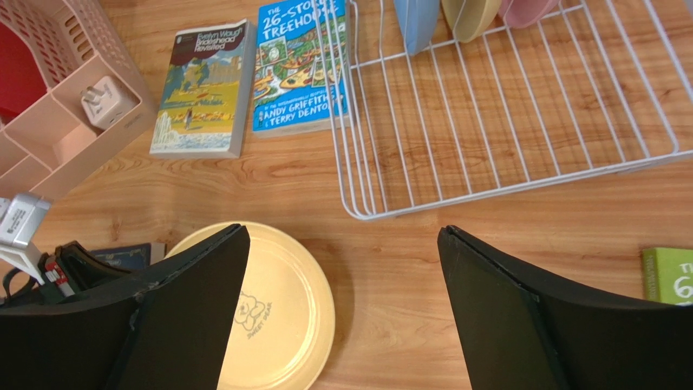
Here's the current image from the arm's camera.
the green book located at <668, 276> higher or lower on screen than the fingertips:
lower
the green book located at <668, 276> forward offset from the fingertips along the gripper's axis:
0.06 meters
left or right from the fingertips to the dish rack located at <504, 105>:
right
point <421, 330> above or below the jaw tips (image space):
below
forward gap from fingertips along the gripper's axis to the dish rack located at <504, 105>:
0.25 meters
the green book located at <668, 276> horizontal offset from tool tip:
right by 0.29 meters
